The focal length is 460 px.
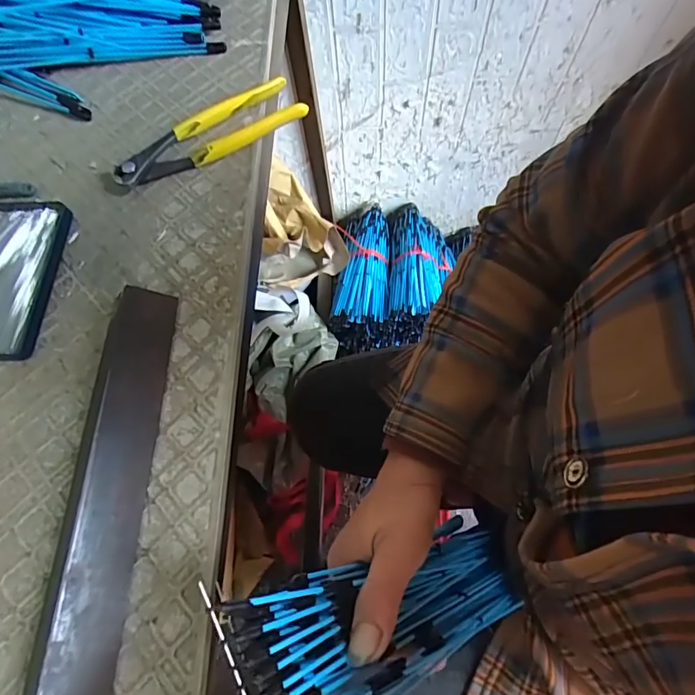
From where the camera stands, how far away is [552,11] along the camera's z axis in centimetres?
62.8

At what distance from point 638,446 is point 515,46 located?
0.72 m

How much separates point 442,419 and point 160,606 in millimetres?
199

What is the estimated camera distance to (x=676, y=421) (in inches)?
6.95

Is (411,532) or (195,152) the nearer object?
(411,532)

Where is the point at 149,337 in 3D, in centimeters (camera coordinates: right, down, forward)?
(-13.6, -0.8, 31.8)

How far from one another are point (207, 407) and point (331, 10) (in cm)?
64.8

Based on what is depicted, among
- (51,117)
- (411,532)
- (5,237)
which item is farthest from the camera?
(51,117)

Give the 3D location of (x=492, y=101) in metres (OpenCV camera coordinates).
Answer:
(0.256, -0.434, 0.779)

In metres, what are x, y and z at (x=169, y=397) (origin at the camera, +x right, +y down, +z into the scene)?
(-0.119, 0.033, 0.313)

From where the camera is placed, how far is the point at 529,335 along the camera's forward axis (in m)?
0.31

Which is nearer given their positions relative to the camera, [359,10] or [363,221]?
[359,10]

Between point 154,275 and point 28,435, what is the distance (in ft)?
0.44

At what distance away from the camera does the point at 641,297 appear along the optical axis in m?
0.19

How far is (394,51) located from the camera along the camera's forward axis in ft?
2.35

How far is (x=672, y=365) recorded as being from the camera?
177mm

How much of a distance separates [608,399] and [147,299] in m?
0.29

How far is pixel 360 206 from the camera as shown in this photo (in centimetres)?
108.3

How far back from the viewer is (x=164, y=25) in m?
0.42

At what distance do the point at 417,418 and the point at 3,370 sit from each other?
289mm

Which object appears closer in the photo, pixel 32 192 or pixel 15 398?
pixel 15 398

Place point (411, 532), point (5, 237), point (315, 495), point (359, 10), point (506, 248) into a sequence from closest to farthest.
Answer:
point (411, 532)
point (506, 248)
point (5, 237)
point (359, 10)
point (315, 495)

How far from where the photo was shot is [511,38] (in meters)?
0.67
